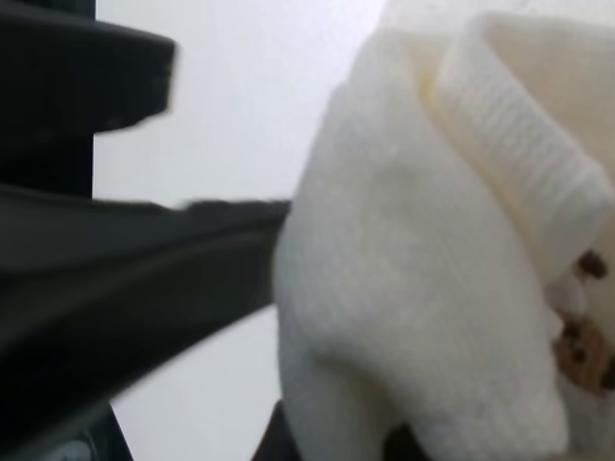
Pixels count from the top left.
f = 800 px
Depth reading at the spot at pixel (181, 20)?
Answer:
approximately 0.328 metres
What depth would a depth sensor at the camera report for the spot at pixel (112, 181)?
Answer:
approximately 0.459 metres
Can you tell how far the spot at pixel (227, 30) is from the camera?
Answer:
approximately 0.289 metres
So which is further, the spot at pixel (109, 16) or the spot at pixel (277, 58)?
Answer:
the spot at pixel (109, 16)
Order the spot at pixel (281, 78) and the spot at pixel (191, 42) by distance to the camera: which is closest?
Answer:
the spot at pixel (281, 78)
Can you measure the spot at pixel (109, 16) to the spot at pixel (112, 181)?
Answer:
approximately 0.093 metres
